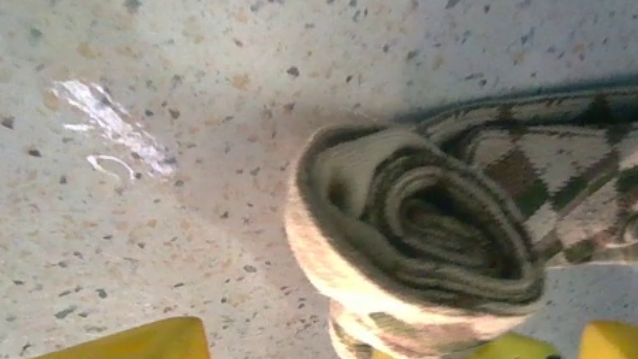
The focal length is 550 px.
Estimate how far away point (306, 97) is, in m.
0.127
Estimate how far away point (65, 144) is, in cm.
11.1
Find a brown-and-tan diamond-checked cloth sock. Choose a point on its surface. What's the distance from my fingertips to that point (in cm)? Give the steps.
Where the fingertips would meet: at (391, 349), depth ≈ 9.3 cm
Brown-and-tan diamond-checked cloth sock: at (430, 224), depth ≈ 13.3 cm
Forward = object depth - fingertip depth = 13.3 - 9.3 = 4.0 cm
Right of the fingertips ≈ 1.0 cm
Down from the fingertips ≈ -1.5 cm
Distance = √(forward² + right² + down²) = √(4.0² + 1.0² + (-1.5)²) = 4.4 cm
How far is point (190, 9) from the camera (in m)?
0.104
